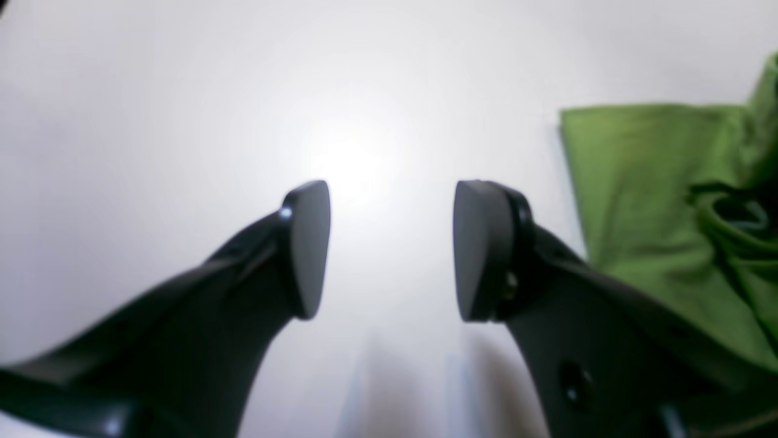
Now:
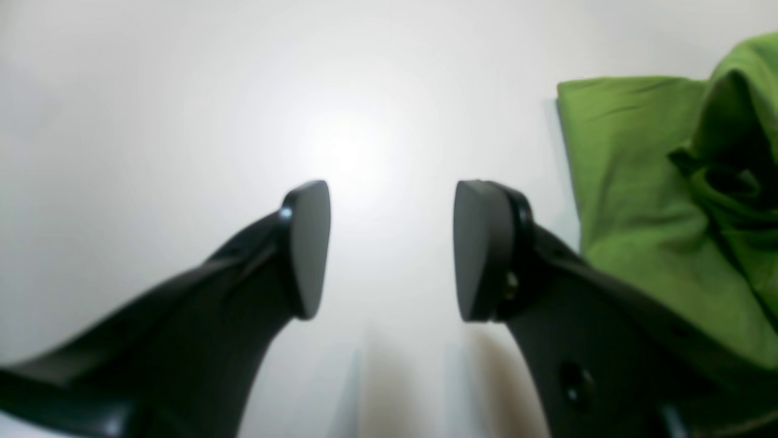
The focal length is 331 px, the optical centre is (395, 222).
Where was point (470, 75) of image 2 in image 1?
[475, 101]
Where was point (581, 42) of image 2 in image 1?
[586, 68]
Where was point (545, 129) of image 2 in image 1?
[550, 155]
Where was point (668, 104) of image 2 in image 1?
[673, 132]
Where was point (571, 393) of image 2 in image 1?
on the gripper
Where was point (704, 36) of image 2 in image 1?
[709, 63]
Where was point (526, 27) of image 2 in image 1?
[531, 54]
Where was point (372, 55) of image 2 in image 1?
[380, 81]
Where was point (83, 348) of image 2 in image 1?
on the gripper
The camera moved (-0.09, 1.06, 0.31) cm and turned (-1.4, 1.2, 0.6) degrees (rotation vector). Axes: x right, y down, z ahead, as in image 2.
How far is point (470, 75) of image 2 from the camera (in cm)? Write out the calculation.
Same point in image 1: (475, 101)
Lens distortion: small
Without the rotation = (475, 101) rotated by (1.4, -1.2, -0.6) degrees = (467, 92)
Disparity in y = 92 − 75 = 17 px
Pixels from centre = 92 − 222 = -130 px
Depth = (focal length × move down − pixels from centre × move ahead) ÷ disparity = (331 × 1.06 − (-130) × 0.31) ÷ 17 = (350.86 − (-40.3)) ÷ 17 = 391.16 ÷ 17 = 23.0 cm
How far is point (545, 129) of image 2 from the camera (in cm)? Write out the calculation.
Same point in image 1: (550, 155)
Lens distortion: small
Without the rotation = (550, 155) rotated by (1.4, -1.2, -0.6) degrees = (542, 146)
Disparity in y = 146 − 129 = 17 px
Pixels from centre = 146 − 222 = -76 px
Depth = (focal length × move down − pixels from centre × move ahead) ÷ disparity = (331 × 1.06 − (-76) × 0.31) ÷ 17 = (350.86 − (-23.56)) ÷ 17 = 374.42 ÷ 17 = 22.0 cm
